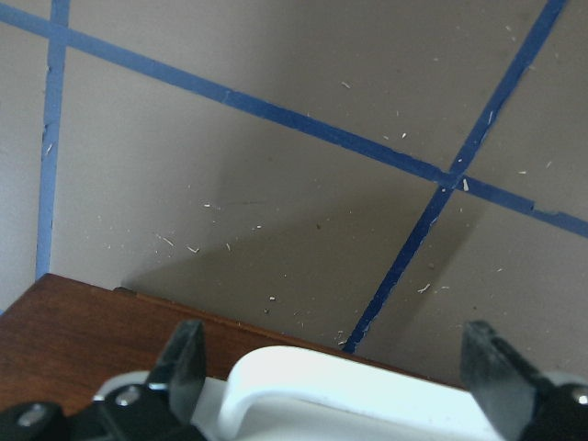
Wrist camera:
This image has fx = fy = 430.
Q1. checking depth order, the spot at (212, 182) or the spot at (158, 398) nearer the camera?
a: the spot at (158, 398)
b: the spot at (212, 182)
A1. a

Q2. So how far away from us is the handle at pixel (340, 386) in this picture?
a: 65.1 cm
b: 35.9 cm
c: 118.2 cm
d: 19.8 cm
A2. d

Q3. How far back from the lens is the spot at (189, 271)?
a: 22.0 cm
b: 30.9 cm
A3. b

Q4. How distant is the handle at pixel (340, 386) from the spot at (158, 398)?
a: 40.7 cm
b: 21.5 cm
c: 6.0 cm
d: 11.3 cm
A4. d

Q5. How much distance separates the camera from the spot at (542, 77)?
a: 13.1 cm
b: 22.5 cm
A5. b

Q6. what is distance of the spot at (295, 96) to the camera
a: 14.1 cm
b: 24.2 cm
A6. b

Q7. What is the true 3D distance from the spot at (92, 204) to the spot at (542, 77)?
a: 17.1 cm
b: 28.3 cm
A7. b

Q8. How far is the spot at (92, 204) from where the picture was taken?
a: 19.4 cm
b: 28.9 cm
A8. b

